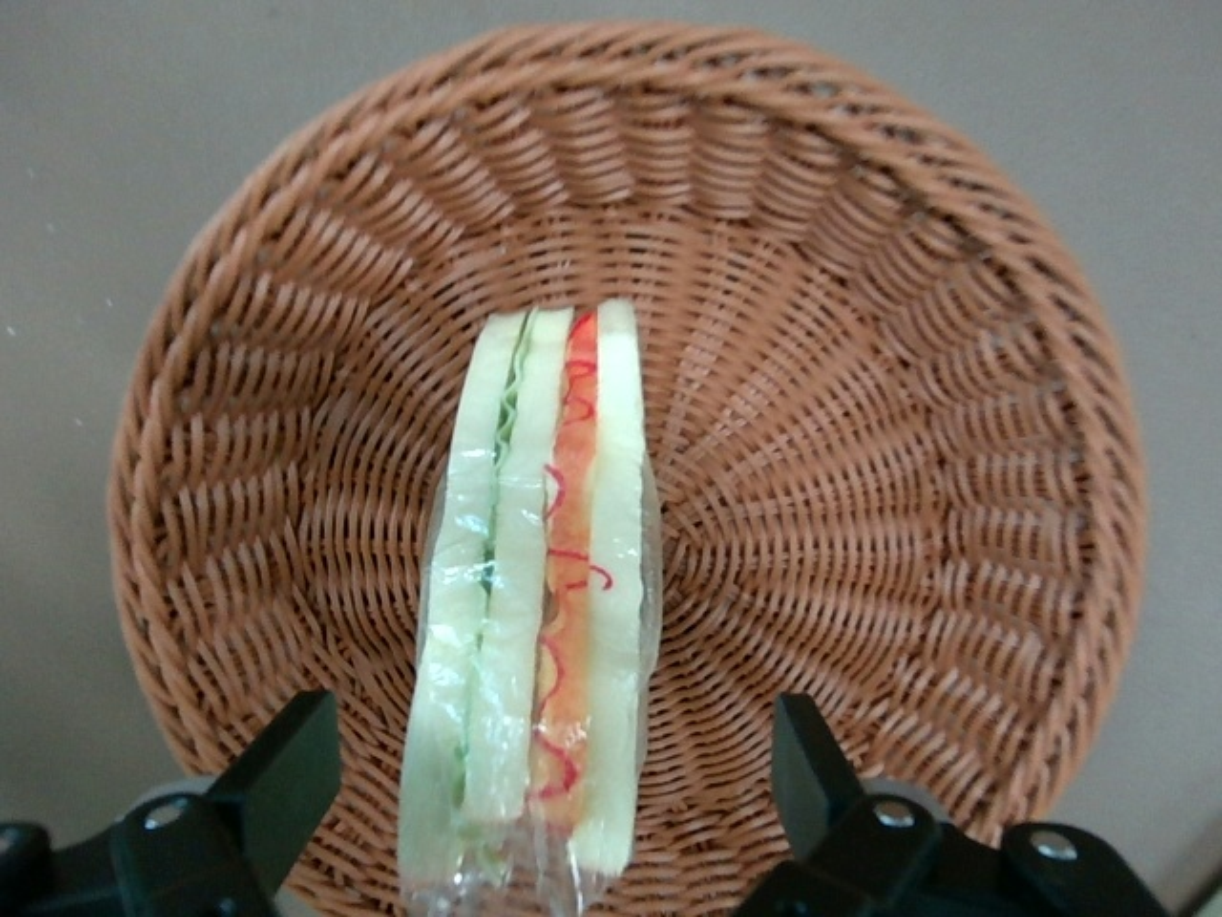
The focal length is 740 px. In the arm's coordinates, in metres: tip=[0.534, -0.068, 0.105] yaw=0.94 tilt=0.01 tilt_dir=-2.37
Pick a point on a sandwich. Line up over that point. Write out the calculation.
Sandwich: pixel (541, 612)
Where the gripper would land: (561, 705)
Offset right in the picture: about -0.005 m
Offset up in the picture: about 0.020 m
Picture right, in the arm's axes = (cos(yaw), sin(yaw)) = (cos(0.94), sin(0.94)) = (0.590, 0.808)
Picture up, in the arm's axes = (-sin(yaw), cos(yaw)) = (-0.808, 0.590)
Move = offset right * picture right + offset up * picture up = -0.005 * (0.590, 0.808) + 0.020 * (-0.808, 0.590) = (-0.019, 0.008) m
Target = tip + move = (0.534, -0.068) + (-0.019, 0.008) = (0.515, -0.060) m
Length of the move = sqrt((-0.019)^2 + 0.008^2) = 0.021 m
Lined up before the move (within 0.02 m)? 0.021 >= 0.02, so no
